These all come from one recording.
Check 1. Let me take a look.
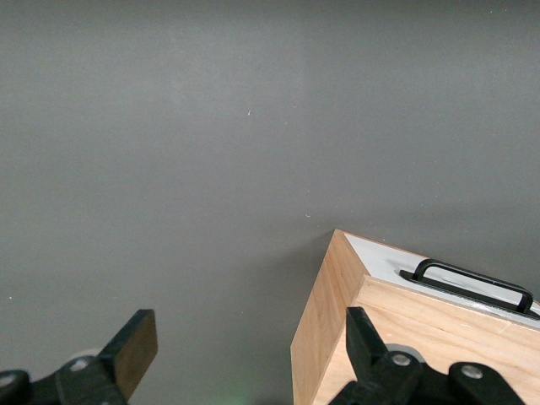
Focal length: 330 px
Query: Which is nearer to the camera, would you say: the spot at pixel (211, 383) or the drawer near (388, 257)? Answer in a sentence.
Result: That's the drawer near (388, 257).
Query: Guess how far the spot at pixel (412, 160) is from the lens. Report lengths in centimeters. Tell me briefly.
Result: 56.5 centimetres from the camera.
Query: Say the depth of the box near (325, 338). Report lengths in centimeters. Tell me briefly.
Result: 45.8 centimetres from the camera.
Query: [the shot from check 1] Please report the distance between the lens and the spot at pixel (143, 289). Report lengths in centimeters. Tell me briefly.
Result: Maybe 62.8 centimetres.
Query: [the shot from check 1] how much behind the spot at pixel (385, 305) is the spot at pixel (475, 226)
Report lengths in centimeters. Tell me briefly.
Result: Around 19.4 centimetres, I think.
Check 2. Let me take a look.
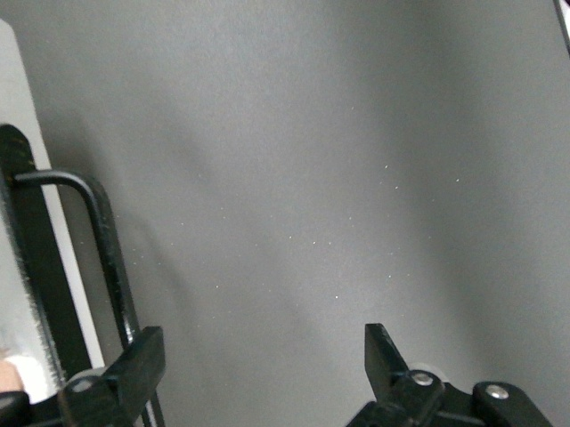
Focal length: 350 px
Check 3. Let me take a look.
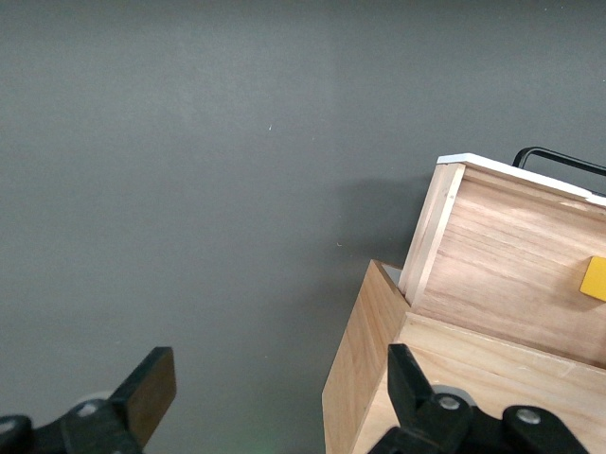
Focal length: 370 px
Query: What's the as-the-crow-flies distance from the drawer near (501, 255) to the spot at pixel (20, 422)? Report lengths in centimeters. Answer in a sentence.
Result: The distance is about 47.5 centimetres.
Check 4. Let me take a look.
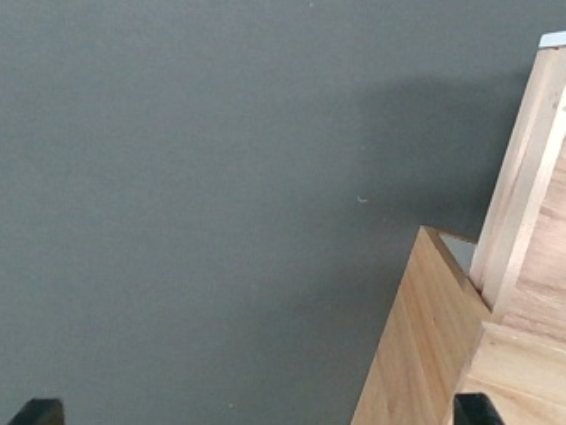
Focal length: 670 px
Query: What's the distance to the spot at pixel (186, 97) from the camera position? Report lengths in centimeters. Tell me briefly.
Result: 55.2 centimetres from the camera.
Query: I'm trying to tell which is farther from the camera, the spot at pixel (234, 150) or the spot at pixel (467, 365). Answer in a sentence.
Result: The farther one is the spot at pixel (234, 150).
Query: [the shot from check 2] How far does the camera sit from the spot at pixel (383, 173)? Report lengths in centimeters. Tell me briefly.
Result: Maybe 32.8 centimetres.
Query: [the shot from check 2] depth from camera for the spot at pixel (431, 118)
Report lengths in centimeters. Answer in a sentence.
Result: I'd say 32.5 centimetres.
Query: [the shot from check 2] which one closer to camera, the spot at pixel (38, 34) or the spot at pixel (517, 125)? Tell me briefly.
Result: Should be the spot at pixel (38, 34).
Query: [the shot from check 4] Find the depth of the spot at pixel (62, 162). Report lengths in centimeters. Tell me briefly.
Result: About 57.0 centimetres.
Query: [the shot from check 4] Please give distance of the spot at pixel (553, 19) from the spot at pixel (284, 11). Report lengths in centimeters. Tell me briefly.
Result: Approximately 21.7 centimetres.
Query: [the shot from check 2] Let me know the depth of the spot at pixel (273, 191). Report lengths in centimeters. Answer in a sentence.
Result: That's 31.5 centimetres.
